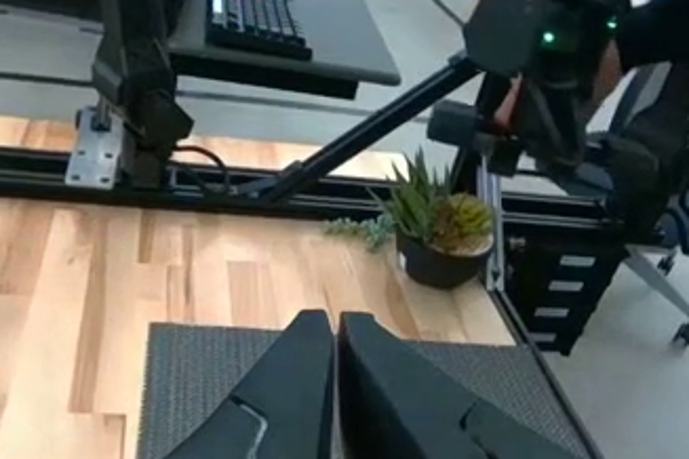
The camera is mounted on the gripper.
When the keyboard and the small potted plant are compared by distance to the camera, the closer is the small potted plant.
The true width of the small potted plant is 116mm.
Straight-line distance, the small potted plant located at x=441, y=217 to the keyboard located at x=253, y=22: 510mm.
